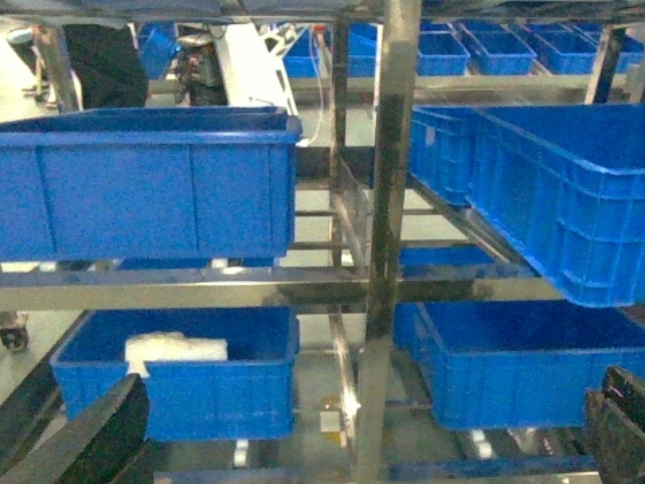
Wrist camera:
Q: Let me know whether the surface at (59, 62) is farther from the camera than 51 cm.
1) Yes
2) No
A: 1
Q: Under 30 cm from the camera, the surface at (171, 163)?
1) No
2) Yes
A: 1
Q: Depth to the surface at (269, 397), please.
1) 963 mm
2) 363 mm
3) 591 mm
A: 1
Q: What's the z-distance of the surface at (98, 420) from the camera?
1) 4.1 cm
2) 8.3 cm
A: 2
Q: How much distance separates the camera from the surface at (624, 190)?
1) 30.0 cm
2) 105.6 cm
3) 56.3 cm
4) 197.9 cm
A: 3
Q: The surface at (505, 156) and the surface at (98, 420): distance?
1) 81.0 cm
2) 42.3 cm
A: 1
